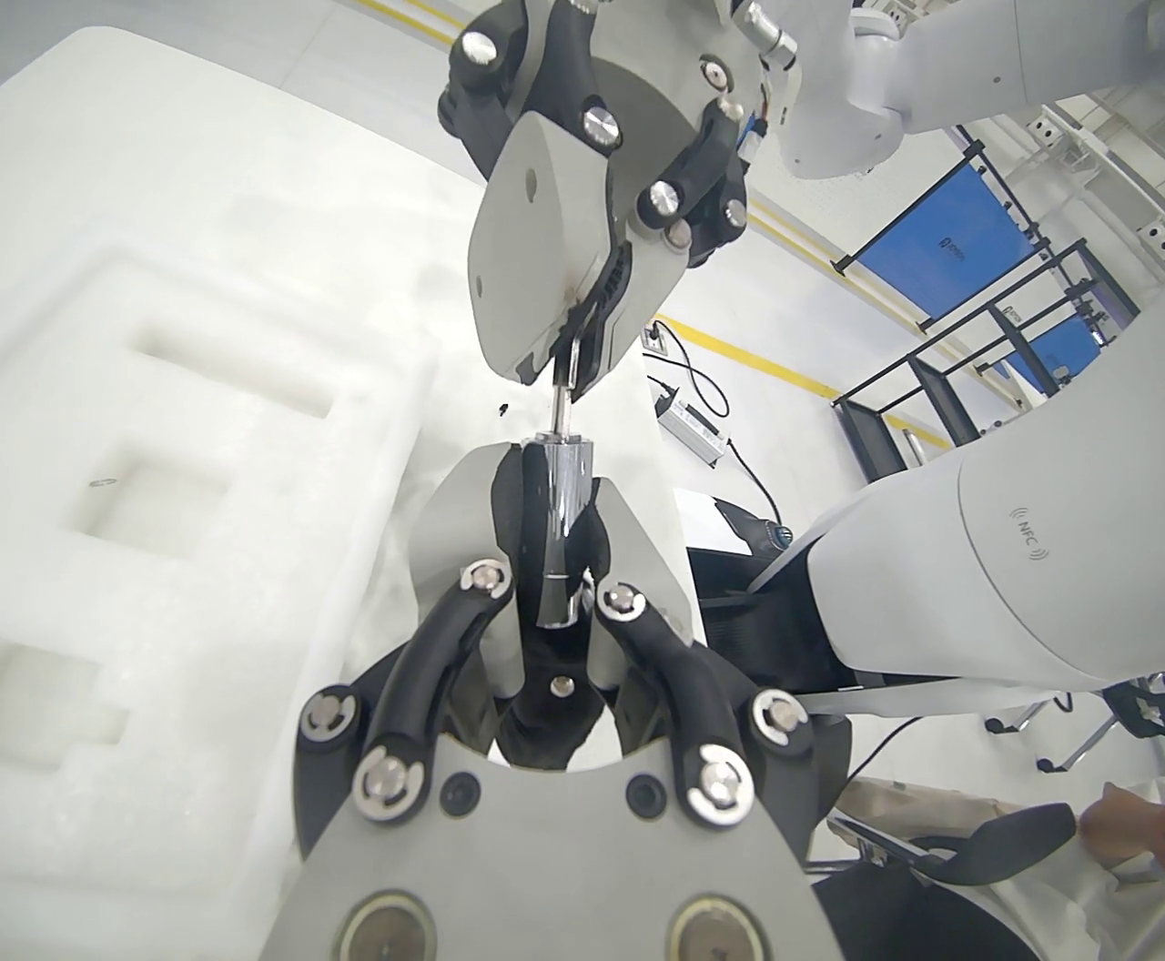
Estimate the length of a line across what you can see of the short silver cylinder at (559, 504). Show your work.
Physical span ≈ 4.9 cm
Opposite edges: (559, 436), (559, 627)
Span in the image = 627 - 436 = 191 px
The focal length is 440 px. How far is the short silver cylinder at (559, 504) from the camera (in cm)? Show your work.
Distance = focal length · physical span / span in the image = 440 · 4.9 / 191 = 11.3 cm
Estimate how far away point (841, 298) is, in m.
3.02
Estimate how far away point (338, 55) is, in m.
1.55
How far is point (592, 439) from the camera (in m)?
0.41
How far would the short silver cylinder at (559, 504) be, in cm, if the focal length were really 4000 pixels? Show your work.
Distance = focal length · physical span / span in the image = 4000 · 4.9 / 191 = 102.6 cm
